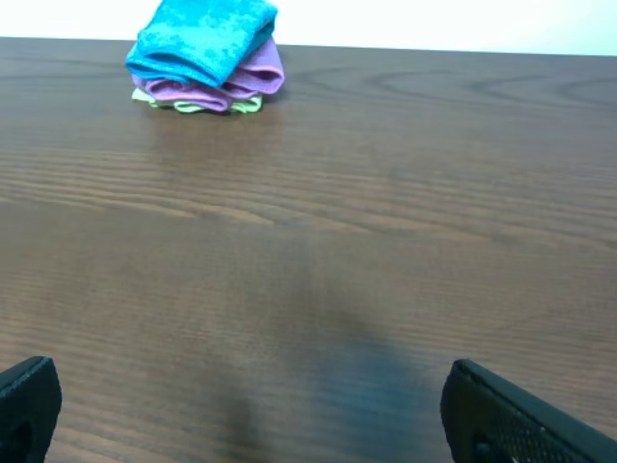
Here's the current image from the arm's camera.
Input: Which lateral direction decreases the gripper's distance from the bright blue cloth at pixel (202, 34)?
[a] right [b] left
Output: b
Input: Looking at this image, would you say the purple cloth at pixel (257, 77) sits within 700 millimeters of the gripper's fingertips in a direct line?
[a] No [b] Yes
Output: b
